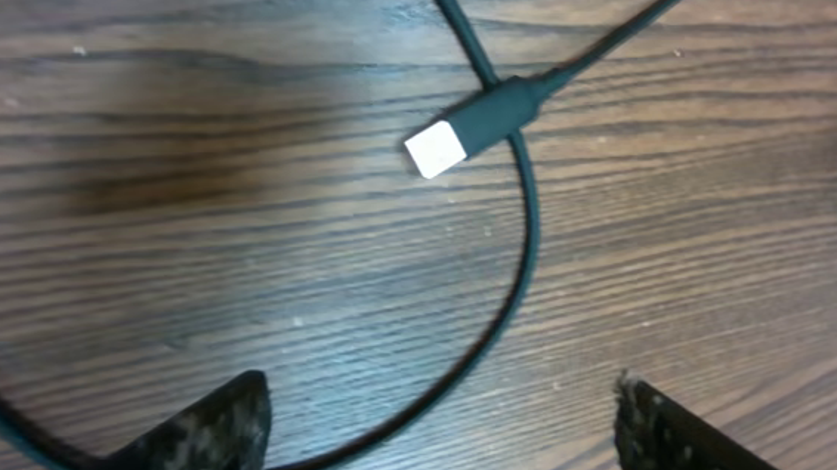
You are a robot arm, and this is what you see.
Q: longest dimension the small connector at (475, 124)
Roughly is fine. Tell me briefly.
A: I'd put the small connector at (475, 124) at 4 cm.
Q: What is the distance between the camera and the small connector at (475, 124)? Roughly is fine. Tell me briefly.
A: Around 13 cm.
